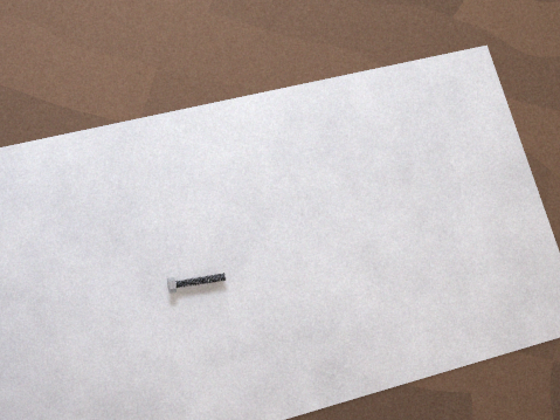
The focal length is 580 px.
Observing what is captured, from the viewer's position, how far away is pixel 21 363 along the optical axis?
1.184 ft

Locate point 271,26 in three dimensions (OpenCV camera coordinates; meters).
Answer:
(-0.008, -0.142, 0.454)

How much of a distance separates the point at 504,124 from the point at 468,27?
8.5 cm

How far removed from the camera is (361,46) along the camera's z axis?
0.468m

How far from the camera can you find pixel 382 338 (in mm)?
422

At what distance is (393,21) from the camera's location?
1.570ft

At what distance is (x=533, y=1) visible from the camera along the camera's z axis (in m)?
0.512

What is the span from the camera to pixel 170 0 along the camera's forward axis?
1.441 feet

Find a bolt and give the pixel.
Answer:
(193,281)

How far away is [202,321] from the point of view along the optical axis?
1.294 feet

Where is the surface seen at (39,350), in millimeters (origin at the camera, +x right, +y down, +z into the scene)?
(-161, 94, 365)

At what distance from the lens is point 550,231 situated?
470 millimetres
